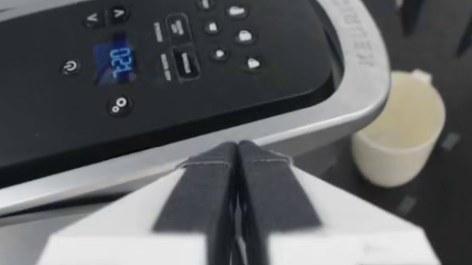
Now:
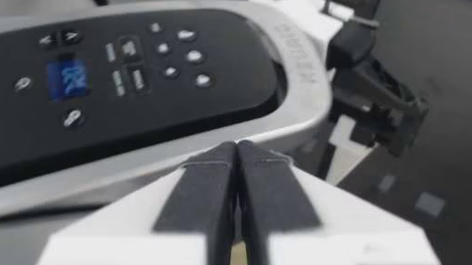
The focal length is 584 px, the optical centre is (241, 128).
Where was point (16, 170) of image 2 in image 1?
[64, 158]
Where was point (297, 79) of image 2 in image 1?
[354, 61]
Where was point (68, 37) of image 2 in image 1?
[115, 15]
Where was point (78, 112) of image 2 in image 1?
[124, 99]
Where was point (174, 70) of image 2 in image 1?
[223, 53]
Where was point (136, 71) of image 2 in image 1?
[184, 54]
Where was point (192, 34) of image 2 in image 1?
[243, 10]
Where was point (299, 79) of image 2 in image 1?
[356, 62]
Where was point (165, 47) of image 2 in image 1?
[214, 27]
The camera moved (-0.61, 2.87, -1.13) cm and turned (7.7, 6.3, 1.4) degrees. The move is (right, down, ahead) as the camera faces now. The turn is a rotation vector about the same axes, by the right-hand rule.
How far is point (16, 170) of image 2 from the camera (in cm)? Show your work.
Match in image 1: (64, 158)
Lens distortion: small
Corrected for the turn = (64, 158) rotated by (-7.7, -6.3, -1.4) degrees = (-11, 246)
Parallax in y = 246 − 170 = 76 px
Pixels from centre = 246 − 128 = 118 px
Depth = (focal length × move down − pixels from centre × move ahead) ÷ parallax = (584 × 2.87 − 118 × (-1.13)) ÷ 76 = (1676.08 − (-133.34)) ÷ 76 = 1809.42 ÷ 76 = 23.8 cm
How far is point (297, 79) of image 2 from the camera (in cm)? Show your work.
Match in image 1: (354, 61)
Lens distortion: small
Corrected for the turn = (354, 61) rotated by (-7.7, -6.3, -1.4) degrees = (287, 138)
Parallax in y = 138 − 79 = 59 px
Pixels from centre = 138 − 128 = 10 px
Depth = (focal length × move down − pixels from centre × move ahead) ÷ parallax = (584 × 2.87 − 10 × (-1.13)) ÷ 59 = (1676.08 − (-11.3)) ÷ 59 = 1687.38 ÷ 59 = 28.6 cm
